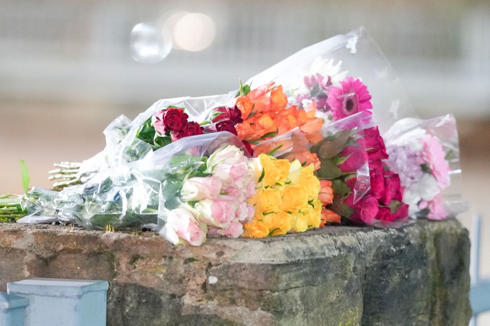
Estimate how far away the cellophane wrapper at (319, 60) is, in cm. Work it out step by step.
Opposite edges: (251, 89), (363, 27)
True size ≈ 18.0 cm
Size in pixels = √((363 - 251)² + (89 - 27)²) = 128 px
Focal length ≈ 2780 px
Depth = focal length × true size / size in pixels = 2780 × 18.0 / 128 = 390.9 cm
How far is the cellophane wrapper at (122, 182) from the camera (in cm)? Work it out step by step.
Opposite edges: (20, 220), (249, 155)
True size ≈ 30.8 cm
Size in pixels = √((249 - 20)² + (220 - 155)²) = 238 px
Depth = focal length × true size / size in pixels = 2780 × 30.8 / 238 = 359.8 cm
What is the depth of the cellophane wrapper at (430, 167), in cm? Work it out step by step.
Opposite edges: (435, 117), (435, 219)
True size ≈ 14.3 cm
Size in pixels = 219 - 117 = 102 px
Depth = focal length × true size / size in pixels = 2780 × 14.3 / 102 = 389.7 cm
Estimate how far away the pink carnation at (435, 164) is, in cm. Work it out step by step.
Opposite edges: (425, 135), (448, 185)
True size ≈ 7.7 cm
Size in pixels = √((448 - 425)² + (185 - 135)²) = 55 px
Depth = focal length × true size / size in pixels = 2780 × 7.7 / 55 = 389.2 cm
